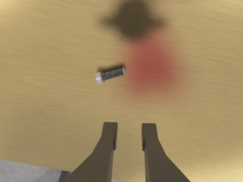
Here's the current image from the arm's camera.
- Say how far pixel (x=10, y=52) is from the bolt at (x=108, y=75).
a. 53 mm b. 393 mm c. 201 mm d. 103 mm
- d.
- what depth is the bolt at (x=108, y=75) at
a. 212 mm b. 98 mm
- a.
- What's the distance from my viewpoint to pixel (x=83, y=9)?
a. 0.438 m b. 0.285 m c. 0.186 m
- c.
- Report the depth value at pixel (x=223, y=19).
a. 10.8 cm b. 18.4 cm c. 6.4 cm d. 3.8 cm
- b.
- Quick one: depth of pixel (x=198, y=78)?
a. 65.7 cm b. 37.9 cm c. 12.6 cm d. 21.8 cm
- d.
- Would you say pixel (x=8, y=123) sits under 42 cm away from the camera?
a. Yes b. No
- a.
